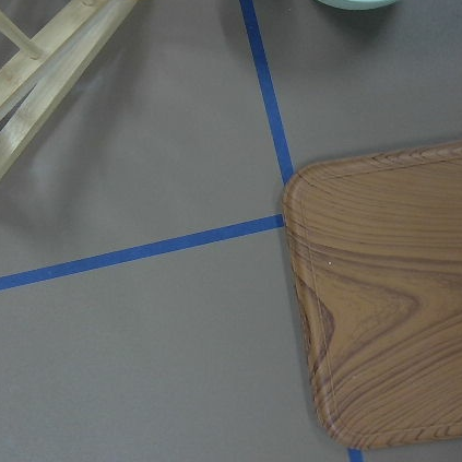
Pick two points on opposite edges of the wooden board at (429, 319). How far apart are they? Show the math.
Physical size ≈ 21.4 cm
Edges: (406, 151), (445, 436)
Size in pixels = √((445 − 406)² + (436 − 151)²) = 288 px
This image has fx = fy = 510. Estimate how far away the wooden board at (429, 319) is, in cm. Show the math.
Distance = focal length × physical size / size in pixels = 510 × 21.4 / 288 = 37.9 cm
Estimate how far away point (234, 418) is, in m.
0.393
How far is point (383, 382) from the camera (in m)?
0.378
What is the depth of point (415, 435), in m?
0.375
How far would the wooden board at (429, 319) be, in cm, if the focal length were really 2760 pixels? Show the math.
Distance = focal length × physical size / size in pixels = 2760 × 21.4 / 288 = 205.1 cm
